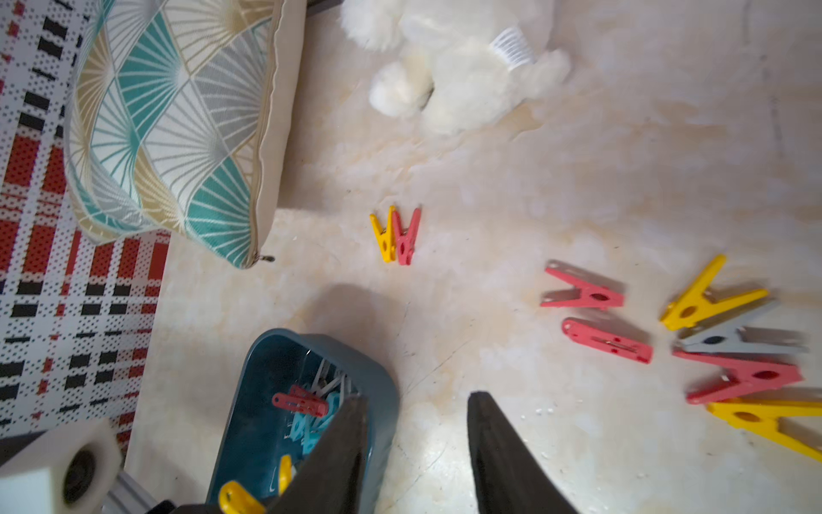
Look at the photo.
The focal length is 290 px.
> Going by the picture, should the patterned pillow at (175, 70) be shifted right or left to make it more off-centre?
left
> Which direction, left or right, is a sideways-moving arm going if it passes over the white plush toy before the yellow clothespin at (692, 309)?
right
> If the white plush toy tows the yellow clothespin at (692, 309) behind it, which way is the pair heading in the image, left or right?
left
